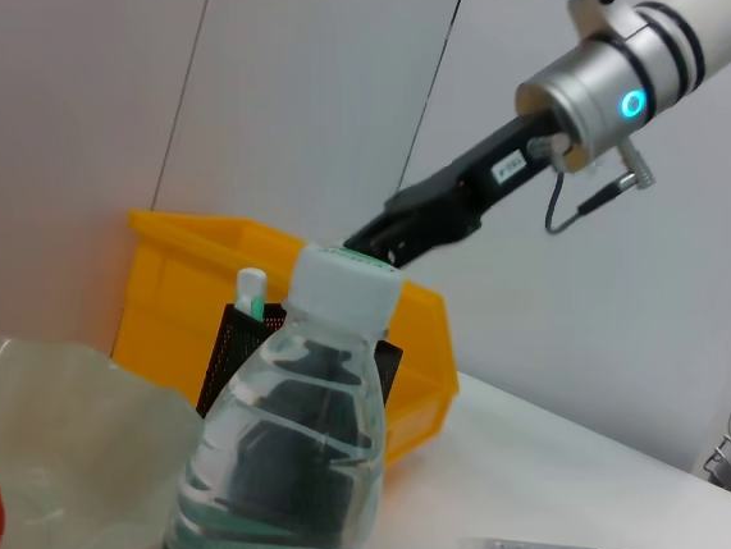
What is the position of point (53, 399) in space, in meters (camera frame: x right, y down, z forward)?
(-0.166, 0.067, 0.418)

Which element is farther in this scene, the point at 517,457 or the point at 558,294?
the point at 558,294

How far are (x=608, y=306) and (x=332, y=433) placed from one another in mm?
677

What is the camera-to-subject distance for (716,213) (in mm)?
796

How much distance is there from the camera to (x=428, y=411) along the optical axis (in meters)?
0.535

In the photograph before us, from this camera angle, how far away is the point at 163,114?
1.780 ft

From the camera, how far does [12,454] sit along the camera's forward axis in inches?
15.73

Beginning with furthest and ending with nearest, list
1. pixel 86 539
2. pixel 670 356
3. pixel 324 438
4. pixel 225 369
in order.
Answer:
pixel 670 356, pixel 225 369, pixel 86 539, pixel 324 438

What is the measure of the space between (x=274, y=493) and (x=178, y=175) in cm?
40.5

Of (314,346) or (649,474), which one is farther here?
(649,474)

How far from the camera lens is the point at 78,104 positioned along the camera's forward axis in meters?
0.476

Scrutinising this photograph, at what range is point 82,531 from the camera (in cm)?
36.2

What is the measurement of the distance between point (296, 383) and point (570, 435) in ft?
1.992

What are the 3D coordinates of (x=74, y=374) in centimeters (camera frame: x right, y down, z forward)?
(-15.7, 5.4, 42.5)

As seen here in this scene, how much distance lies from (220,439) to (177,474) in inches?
6.11

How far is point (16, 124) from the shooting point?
441 millimetres

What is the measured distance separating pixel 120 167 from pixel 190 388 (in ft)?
0.509

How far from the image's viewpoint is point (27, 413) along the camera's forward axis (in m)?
0.411

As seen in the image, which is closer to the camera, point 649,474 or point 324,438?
point 324,438

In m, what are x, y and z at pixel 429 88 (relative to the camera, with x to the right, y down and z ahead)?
(0.075, -0.217, 0.912)

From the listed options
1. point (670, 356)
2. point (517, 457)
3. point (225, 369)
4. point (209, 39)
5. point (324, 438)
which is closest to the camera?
point (324, 438)

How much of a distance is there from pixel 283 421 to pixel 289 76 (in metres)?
0.491

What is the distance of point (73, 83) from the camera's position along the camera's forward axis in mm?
467
